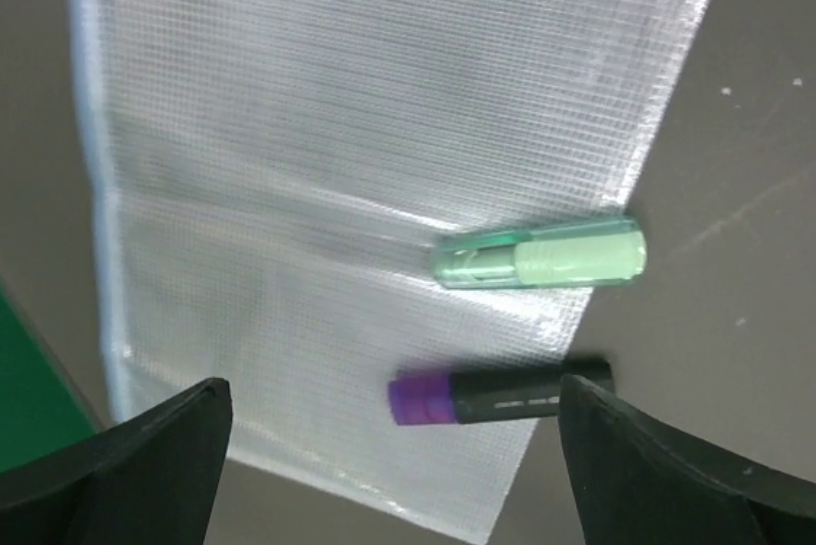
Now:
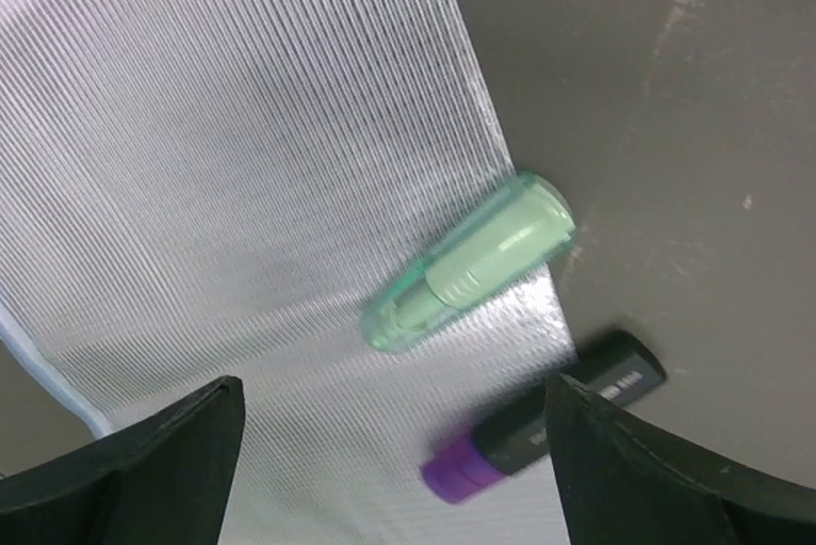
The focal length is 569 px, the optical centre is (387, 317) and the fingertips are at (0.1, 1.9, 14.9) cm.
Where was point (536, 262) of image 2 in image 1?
[592, 282]
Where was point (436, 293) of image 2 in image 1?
[516, 262]
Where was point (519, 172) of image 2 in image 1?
[627, 213]
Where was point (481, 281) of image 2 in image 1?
[554, 273]
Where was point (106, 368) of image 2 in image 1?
[157, 150]
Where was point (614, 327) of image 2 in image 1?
[601, 355]
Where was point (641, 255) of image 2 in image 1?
[655, 316]
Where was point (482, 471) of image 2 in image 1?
[442, 410]
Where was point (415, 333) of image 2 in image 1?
[473, 281]
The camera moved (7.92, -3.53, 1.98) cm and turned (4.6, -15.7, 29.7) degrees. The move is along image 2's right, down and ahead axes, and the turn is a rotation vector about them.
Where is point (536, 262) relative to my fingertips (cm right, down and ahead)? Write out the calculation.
Match in image 1: (592, 282)
Lens distortion: small
With the camera's turn undone = (592, 282) rotated by (-4.6, 15.7, -29.7) degrees = (741, 171)
Shift in x = 741 - 536 = 205 px
Pixels from centre = 741 - 387 = 354 px
Depth = (focal length * move right - pixels from centre * move ahead) / shift = (569 * 7.92 - 354 * 1.98) / 205 = (4506.48 - 700.92) / 205 = 3805.56 / 205 = 18.6 cm
Right of the camera = (x - centre x) * depth / focal length = (536 - 387) * 18.6 / 569 = 4.9 cm
Down from the camera = (y - centre y) * depth / focal length = (262 - 317) * 18.6 / 569 = -1.8 cm
Offset = (right, down, depth) - fingertips = (4.9, -1.8, 18.6) - (0.1, 1.9, 14.9) = (4.8, -3.7, 3.7) cm
Would the fingertips close on that exact spot? no
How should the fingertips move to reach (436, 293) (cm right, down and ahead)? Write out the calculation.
Match in image 1: (516, 262)
Lens distortion: small
With the camera's turn undone = (516, 262) rotated by (-4.6, 15.7, -29.7) degrees = (647, 199)
Shift in x = 647 - 436 = 211 px
Pixels from centre = 647 - 387 = 260 px
Depth = (focal length * move right - pixels from centre * move ahead) / shift = (569 * 7.92 - 260 * 1.98) / 211 = (4506.48 - 514.8) / 211 = 3991.68 / 211 = 18.9 cm
Right of the camera = (x - centre x) * depth / focal length = (436 - 387) * 18.9 / 569 = 1.6 cm
Down from the camera = (y - centre y) * depth / focal length = (293 - 317) * 18.9 / 569 = -0.8 cm
Offset = (right, down, depth) - fingertips = (1.6, -0.8, 18.9) - (0.1, 1.9, 14.9) = (1.5, -2.7, 4.0) cm
Would the fingertips close on that exact spot? no
